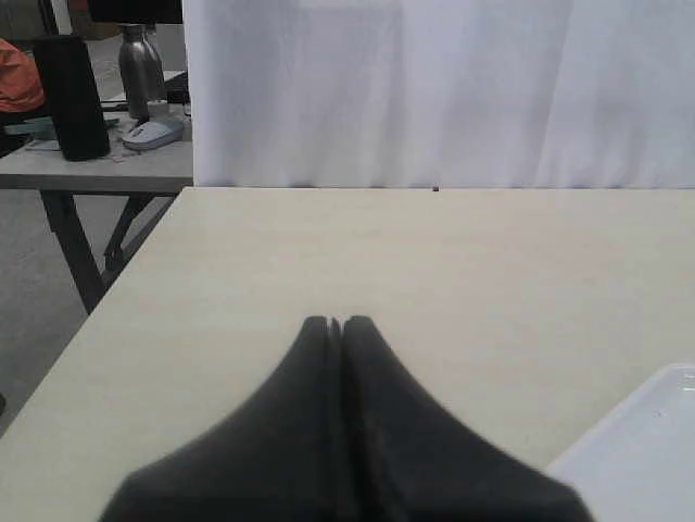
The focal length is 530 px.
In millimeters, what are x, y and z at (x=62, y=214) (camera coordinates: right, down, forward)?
(-528, -41, 1009)

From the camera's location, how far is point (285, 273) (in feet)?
1.843

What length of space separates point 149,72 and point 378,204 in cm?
78.1

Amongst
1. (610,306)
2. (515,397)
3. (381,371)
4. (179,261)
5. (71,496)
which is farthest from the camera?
(179,261)

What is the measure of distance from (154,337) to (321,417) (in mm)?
437

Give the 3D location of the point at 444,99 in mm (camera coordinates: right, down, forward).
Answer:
(128, -176, 688)

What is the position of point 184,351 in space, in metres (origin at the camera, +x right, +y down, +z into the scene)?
(-0.137, 0.098, 0.458)

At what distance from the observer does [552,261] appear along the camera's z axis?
0.573 metres

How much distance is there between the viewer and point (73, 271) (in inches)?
42.91

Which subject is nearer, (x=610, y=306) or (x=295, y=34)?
(x=610, y=306)

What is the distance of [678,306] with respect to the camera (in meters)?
0.501

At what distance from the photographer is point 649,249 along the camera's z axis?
58.9 cm

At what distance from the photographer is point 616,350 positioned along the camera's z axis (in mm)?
449

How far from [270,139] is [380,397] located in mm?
675

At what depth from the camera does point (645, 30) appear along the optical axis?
2.088 ft

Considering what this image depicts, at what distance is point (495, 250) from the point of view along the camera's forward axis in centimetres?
59.3

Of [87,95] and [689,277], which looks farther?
[87,95]

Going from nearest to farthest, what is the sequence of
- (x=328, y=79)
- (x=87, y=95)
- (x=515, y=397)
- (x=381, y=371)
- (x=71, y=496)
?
1. (x=381, y=371)
2. (x=71, y=496)
3. (x=515, y=397)
4. (x=328, y=79)
5. (x=87, y=95)

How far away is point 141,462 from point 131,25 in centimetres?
106.7

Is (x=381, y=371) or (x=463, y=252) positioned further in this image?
(x=463, y=252)

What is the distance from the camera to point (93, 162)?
38.07 inches

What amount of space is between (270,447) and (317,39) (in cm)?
65.6

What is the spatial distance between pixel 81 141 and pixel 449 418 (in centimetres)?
102.3
